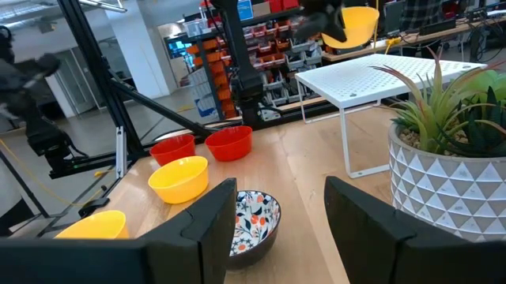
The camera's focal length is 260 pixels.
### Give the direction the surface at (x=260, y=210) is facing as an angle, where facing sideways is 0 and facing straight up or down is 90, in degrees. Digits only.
34

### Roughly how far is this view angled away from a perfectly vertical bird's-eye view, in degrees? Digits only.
68

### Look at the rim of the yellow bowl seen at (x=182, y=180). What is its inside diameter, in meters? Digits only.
0.111

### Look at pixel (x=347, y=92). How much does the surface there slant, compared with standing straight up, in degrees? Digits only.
90

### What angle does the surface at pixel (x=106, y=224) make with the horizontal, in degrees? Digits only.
65

